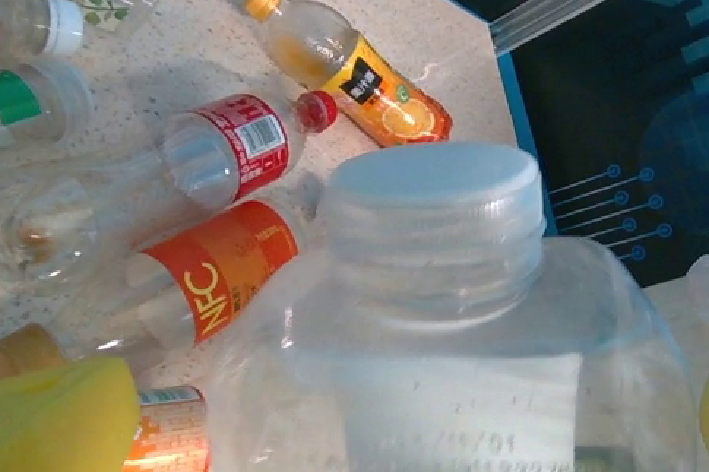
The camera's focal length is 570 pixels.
(1) For a vector drawn from the orange NFC bottle at (212, 269) to the orange-juice bottle at (358, 81) in image coordinates, does its horizontal component point left or right?
Solution: right
(2) Suppose the image is a map with north at the bottom. Is the orange NFC bottle at (212, 269) north of the orange-juice bottle at (358, 81)?
Solution: yes
(3) In a camera coordinate system whose z axis points into the scene, would the orange NFC bottle at (212, 269) sit at a higher z than the orange-juice bottle at (358, 81)?
Solution: no
(4) If the frame were rotated by two half-turns, where would the orange-juice bottle at (358, 81) sit relative to the red-labelled bottle at (241, 142), left or right?
Solution: right
(5) If the orange NFC bottle at (212, 269) were pushed sideways toward the image's middle, would it go right or left?
Solution: right
